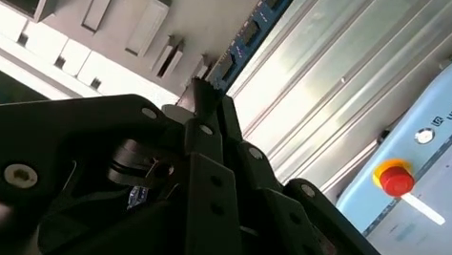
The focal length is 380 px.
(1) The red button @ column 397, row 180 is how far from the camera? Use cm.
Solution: Depth: 36.1 centimetres.
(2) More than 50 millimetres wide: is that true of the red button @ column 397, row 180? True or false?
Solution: false
